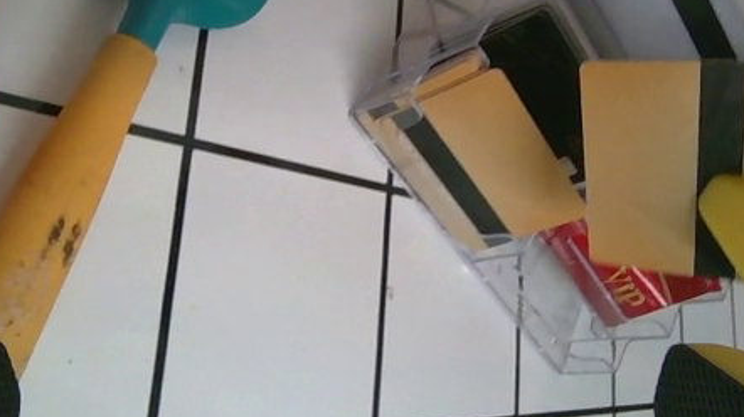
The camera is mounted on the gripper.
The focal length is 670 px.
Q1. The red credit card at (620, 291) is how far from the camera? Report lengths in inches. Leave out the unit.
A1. 13.1

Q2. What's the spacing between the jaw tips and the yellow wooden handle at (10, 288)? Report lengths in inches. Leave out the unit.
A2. 4.2

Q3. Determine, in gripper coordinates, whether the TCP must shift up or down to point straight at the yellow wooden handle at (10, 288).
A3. down

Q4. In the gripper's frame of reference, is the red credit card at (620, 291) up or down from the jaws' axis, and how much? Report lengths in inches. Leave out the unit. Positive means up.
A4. -5.8

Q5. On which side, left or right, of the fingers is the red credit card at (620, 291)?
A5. right

